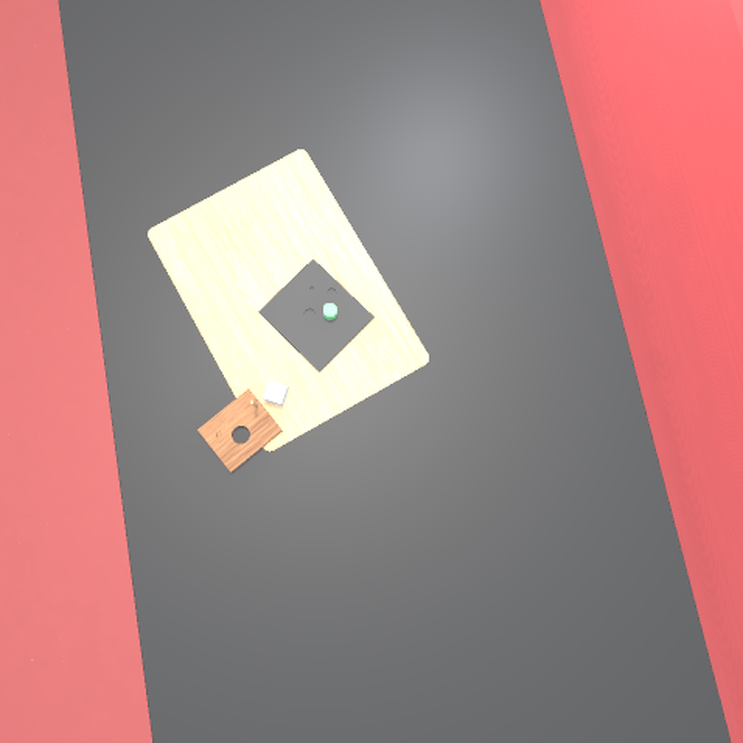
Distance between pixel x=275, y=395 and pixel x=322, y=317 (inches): 5.8
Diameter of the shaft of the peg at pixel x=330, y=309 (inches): 0.9
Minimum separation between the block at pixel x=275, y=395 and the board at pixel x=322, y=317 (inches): 2.0
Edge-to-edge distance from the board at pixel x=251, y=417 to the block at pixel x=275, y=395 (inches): 0.3
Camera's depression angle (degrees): 80
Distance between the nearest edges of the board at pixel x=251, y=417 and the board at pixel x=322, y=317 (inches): 3.8
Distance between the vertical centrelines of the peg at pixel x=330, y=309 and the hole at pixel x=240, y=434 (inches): 9.3
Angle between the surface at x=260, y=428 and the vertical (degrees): 90
